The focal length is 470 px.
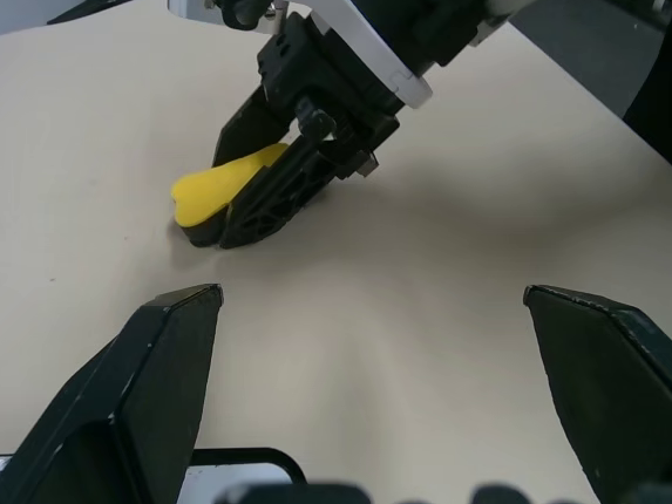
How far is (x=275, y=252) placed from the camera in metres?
0.22

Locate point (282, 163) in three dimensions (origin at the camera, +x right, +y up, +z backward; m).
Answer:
(-0.022, 0.037, -0.194)

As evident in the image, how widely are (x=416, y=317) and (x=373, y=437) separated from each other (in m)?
0.05

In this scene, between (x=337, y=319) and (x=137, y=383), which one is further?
(x=337, y=319)

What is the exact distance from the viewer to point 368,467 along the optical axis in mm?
152

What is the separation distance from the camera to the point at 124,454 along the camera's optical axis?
6.0 centimetres

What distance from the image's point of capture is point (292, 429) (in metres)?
0.16

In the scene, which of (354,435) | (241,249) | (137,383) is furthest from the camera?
(241,249)

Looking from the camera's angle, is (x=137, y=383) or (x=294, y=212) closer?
(x=137, y=383)

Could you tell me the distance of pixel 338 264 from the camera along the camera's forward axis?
20.9 cm

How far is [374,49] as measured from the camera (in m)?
0.16

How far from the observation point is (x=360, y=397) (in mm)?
168

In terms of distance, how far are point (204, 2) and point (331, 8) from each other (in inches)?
1.65

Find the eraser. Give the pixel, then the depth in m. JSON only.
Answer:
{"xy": [215, 189], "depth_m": 0.223}

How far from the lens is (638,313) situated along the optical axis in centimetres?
7.5

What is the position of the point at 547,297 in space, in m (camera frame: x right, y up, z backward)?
(0.044, -0.009, -0.095)

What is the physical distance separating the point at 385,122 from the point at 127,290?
5.54 inches
